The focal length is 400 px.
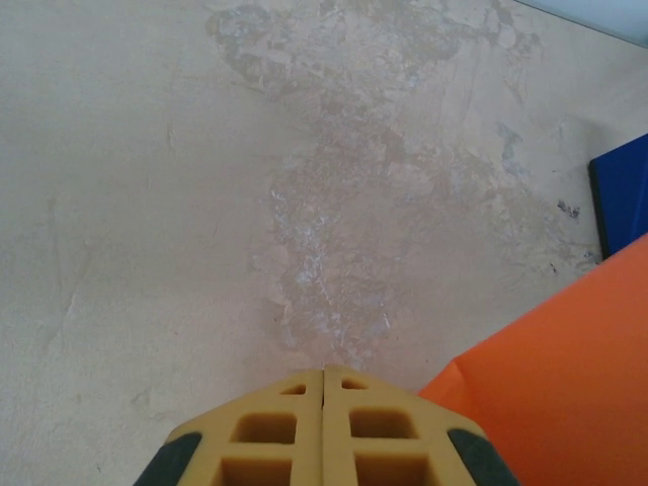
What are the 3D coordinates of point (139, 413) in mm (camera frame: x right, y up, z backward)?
(-90, -87, -196)

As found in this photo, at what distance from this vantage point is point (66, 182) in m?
0.216

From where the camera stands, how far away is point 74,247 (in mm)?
207

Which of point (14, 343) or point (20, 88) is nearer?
point (14, 343)

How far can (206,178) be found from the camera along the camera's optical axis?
24.8cm

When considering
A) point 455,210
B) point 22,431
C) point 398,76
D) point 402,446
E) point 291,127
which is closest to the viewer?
point 402,446

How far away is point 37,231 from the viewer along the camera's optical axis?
20.3 centimetres

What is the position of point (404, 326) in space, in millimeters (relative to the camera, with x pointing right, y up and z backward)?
(58, -59, -270)

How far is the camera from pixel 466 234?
1.044 ft

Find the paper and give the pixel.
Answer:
(567, 375)

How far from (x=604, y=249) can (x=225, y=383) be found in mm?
372

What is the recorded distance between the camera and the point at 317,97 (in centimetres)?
30.2

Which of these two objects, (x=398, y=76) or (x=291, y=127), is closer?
(x=291, y=127)

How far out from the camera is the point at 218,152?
0.842 ft

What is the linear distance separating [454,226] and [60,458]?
0.287m

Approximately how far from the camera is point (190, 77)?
0.266 m

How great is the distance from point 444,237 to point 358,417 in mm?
256
